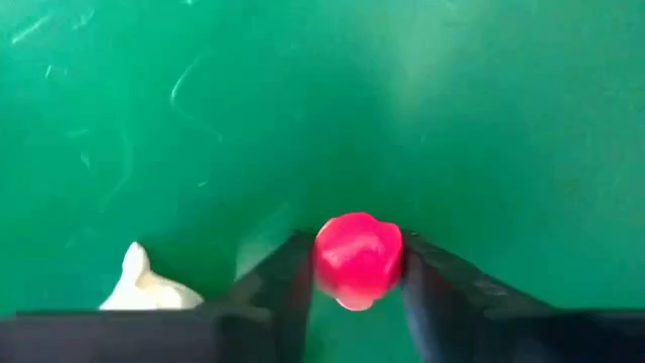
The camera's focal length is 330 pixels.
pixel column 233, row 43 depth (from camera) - 10.2 centimeters.
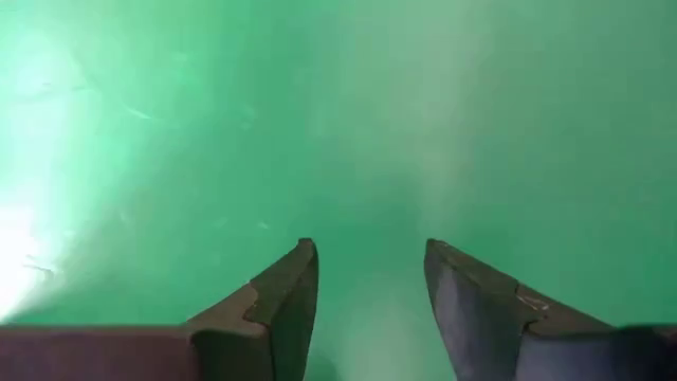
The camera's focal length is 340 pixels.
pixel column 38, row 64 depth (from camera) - 20.4 centimeters.
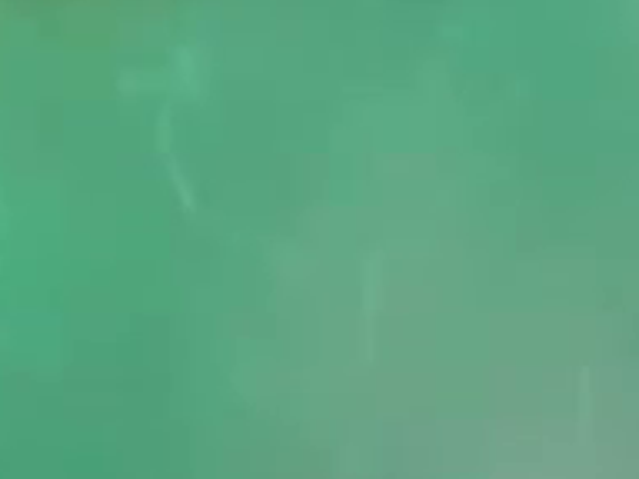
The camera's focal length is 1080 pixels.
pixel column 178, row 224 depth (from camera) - 17.2 centimeters.
